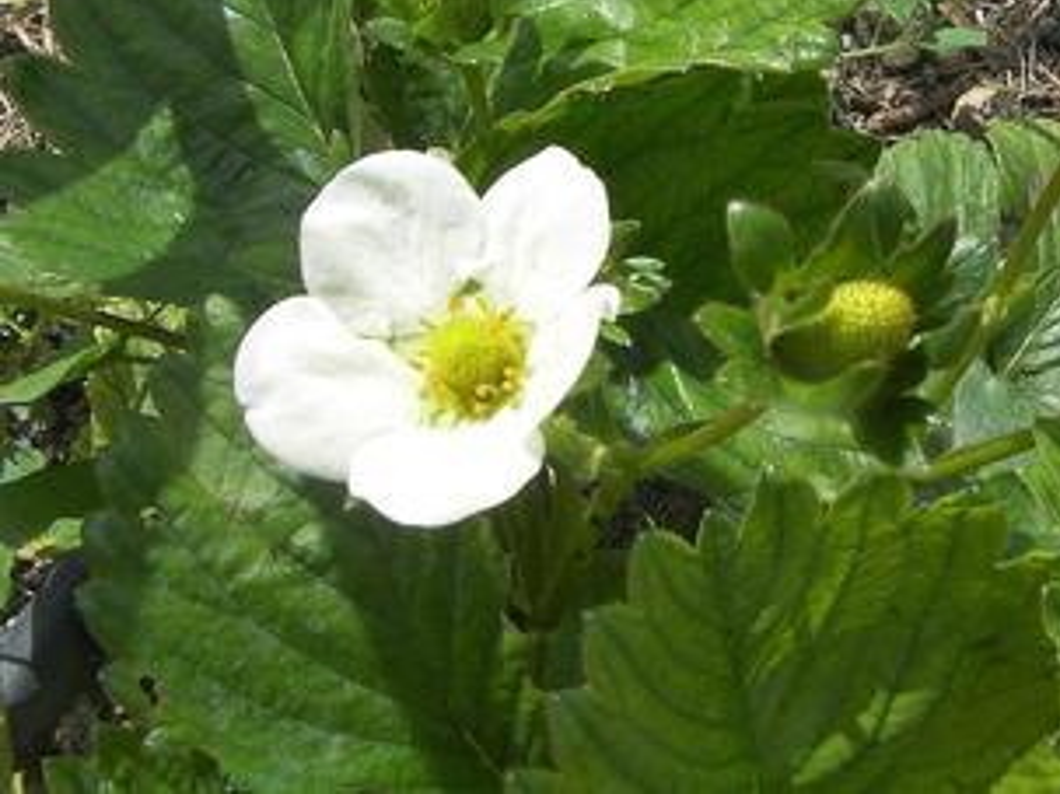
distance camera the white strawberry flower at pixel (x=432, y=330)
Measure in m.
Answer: 0.301 meters.
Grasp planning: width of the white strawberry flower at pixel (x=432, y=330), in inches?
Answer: 1.4 inches.
